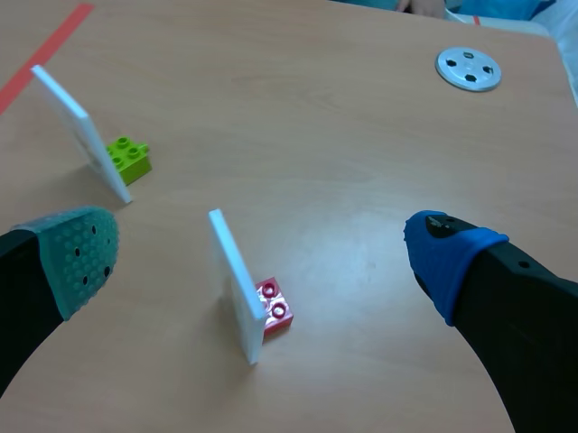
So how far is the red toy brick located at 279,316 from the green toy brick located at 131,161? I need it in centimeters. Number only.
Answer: 18.2
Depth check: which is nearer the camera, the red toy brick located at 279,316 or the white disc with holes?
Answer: red toy brick
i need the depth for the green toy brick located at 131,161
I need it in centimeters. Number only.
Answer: 30.0
